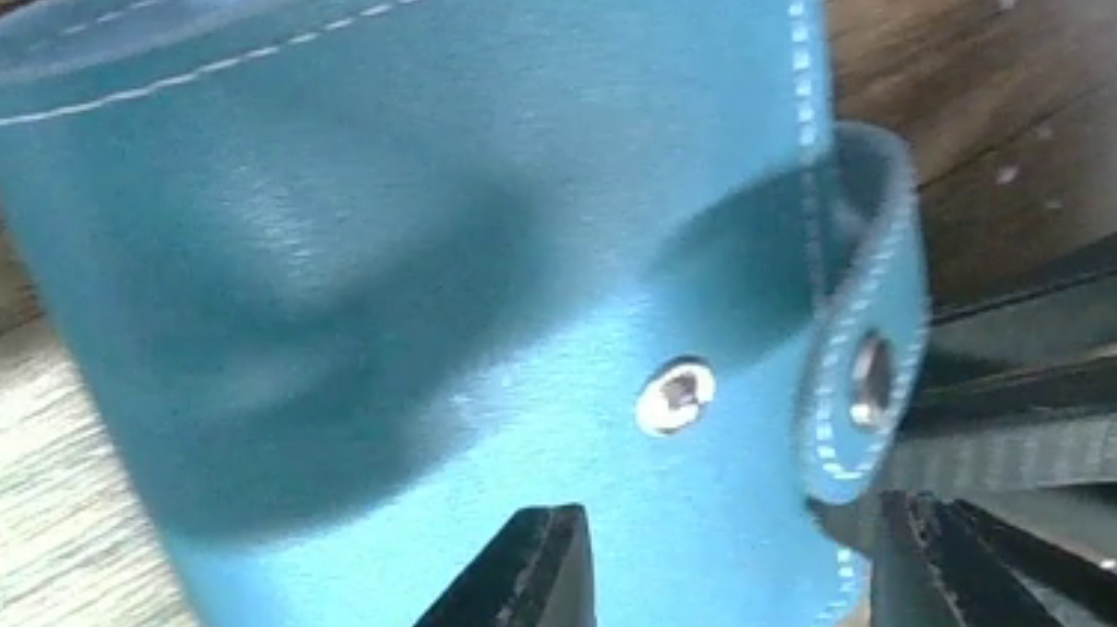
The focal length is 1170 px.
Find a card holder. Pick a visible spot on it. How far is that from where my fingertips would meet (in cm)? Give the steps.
Where the fingertips would meet: pixel (735, 571), depth ≈ 9.5 cm
Card holder: pixel (441, 203), depth ≈ 9.6 cm
Forward = object depth - fingertip depth = 9.6 - 9.5 = 0.1 cm
Right of the fingertips ≈ -2.4 cm
Down from the fingertips ≈ -3.0 cm
Straight-line distance = sqrt(forward^2 + right^2 + down^2) = sqrt(0.1^2 + (-2.4)^2 + (-3.0)^2) = 3.8 cm
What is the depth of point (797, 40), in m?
0.117
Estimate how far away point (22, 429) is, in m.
0.102
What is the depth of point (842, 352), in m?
0.110
